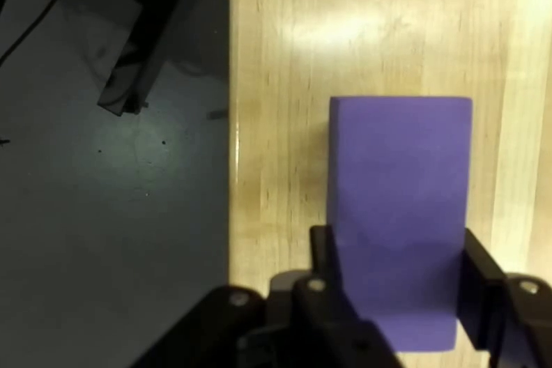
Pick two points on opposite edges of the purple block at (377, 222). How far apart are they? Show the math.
True size ≈ 4.0 cm
Endpoints: (327, 221), (464, 226)
Apparent size = √((464 − 327)² + (226 − 221)²) = 137 px
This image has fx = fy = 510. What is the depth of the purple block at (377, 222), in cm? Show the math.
Distance = focal length × true size / apparent size = 510 × 4.0 / 137 = 14.9 cm
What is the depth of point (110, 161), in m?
1.340
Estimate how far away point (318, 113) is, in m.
0.339
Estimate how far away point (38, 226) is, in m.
1.366
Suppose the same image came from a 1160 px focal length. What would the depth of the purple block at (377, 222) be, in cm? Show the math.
Distance = focal length × true size / apparent size = 1160 × 4.0 / 137 = 33.9 cm
